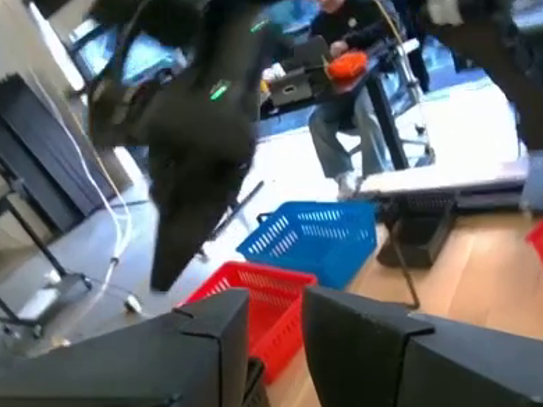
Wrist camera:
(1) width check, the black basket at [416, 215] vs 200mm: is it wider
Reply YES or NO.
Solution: NO
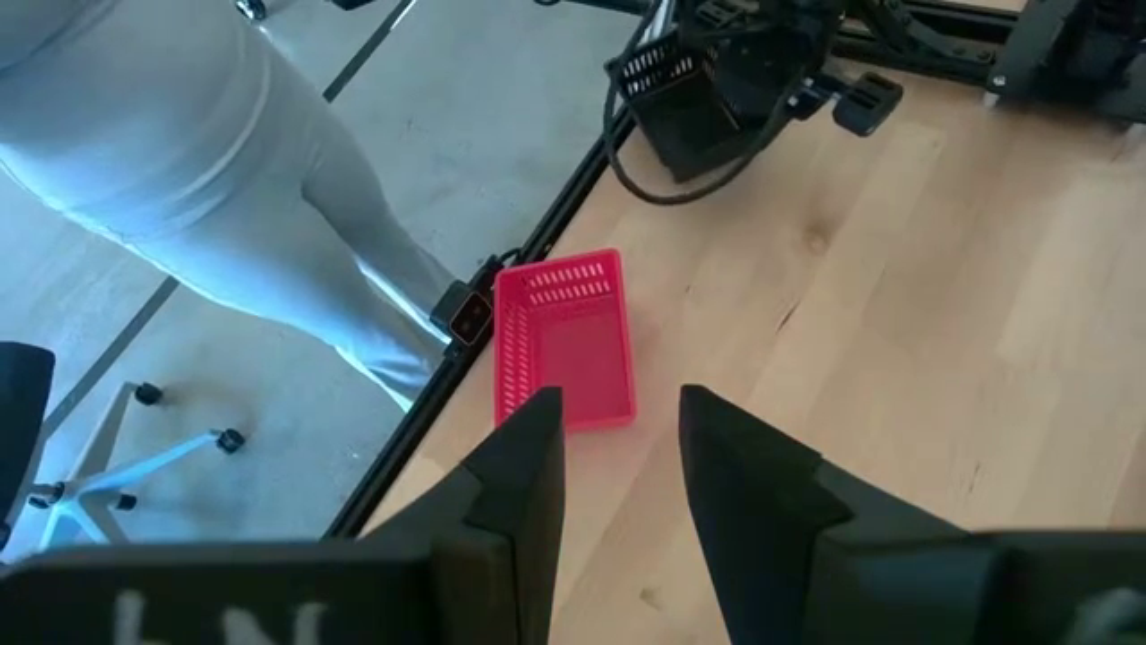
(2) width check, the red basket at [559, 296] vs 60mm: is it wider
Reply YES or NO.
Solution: YES
